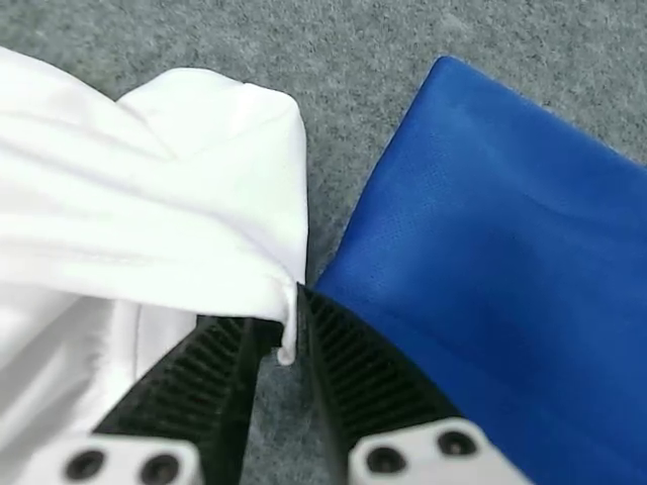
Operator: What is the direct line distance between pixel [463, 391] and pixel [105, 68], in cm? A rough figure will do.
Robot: 17 centimeters
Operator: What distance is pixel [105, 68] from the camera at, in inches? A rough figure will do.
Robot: 7 inches
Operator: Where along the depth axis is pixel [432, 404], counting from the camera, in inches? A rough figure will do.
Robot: 3 inches
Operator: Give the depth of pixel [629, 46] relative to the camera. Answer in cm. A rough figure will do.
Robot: 24 centimeters
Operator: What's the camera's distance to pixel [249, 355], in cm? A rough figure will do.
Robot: 11 centimeters
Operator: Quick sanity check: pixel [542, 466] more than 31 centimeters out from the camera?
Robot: no
